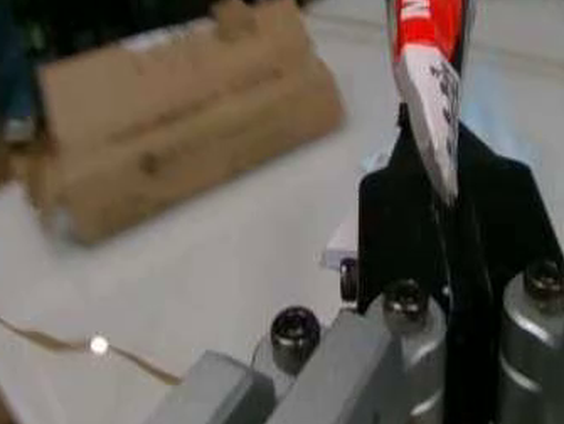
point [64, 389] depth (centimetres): 32.2
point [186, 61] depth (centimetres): 45.0
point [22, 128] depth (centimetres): 236.4
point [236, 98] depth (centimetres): 43.9
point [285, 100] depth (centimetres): 44.1
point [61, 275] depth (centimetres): 39.1
